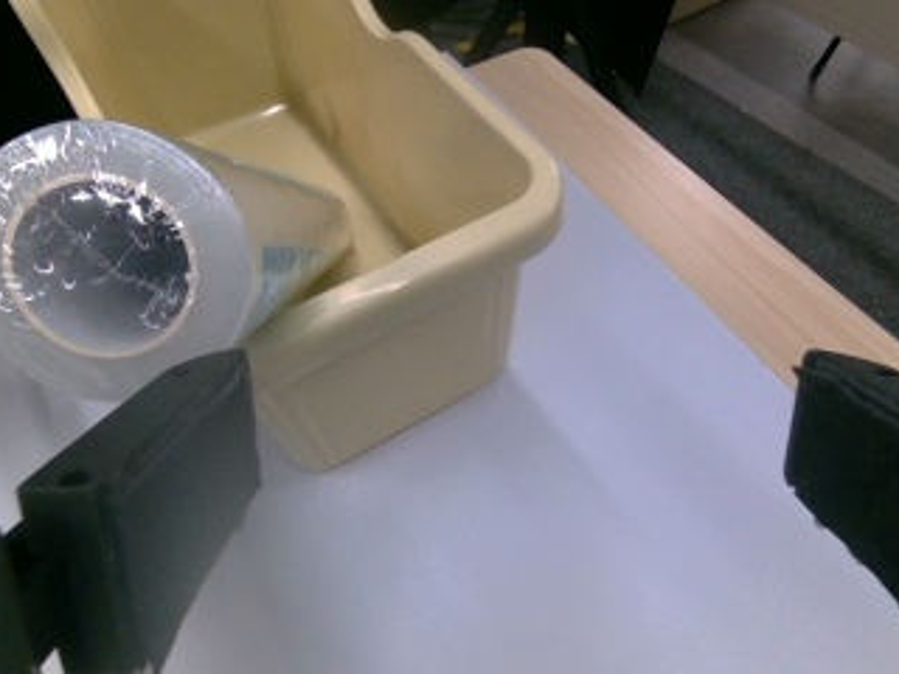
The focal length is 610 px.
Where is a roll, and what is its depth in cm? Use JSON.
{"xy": [139, 245], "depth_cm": 12.6}
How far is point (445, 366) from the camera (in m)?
0.313
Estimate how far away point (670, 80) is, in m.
1.643
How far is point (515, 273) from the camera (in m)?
0.281
